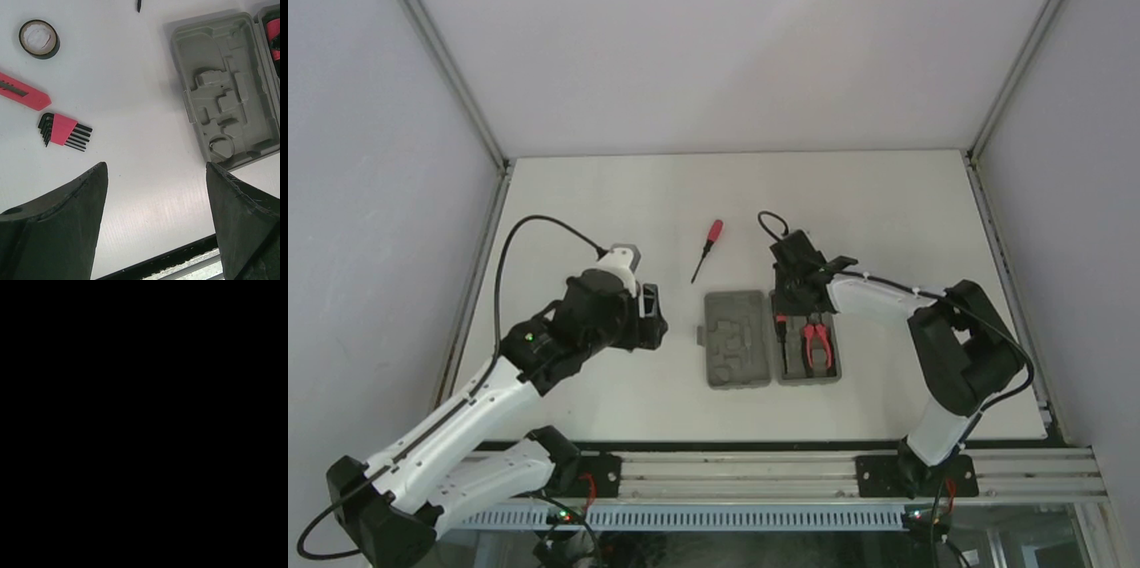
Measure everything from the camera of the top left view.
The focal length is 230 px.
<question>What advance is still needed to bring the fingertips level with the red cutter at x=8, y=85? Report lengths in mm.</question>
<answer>133</answer>
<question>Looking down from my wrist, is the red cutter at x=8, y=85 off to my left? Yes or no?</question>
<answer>Yes.</answer>
